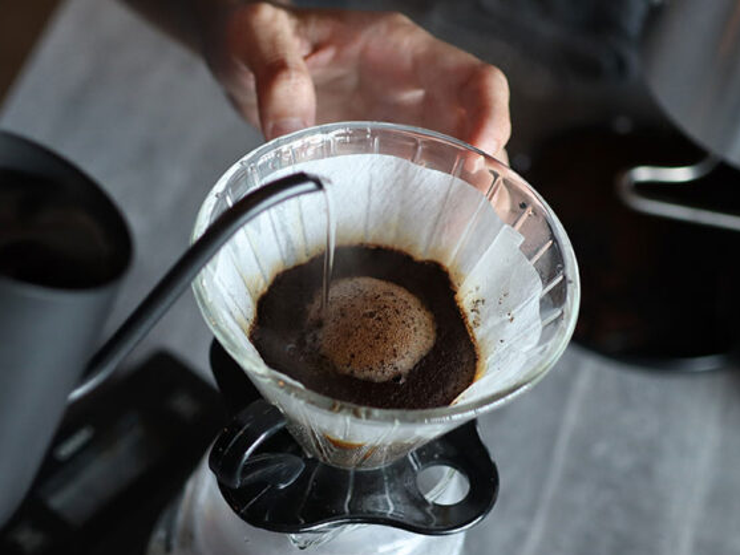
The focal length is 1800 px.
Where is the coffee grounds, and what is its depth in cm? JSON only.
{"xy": [370, 331], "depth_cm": 58.0}
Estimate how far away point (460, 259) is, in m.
0.594
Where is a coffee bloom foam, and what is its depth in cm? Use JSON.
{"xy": [375, 329], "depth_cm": 58.0}
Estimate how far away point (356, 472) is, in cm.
59.0
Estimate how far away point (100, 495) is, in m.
0.719
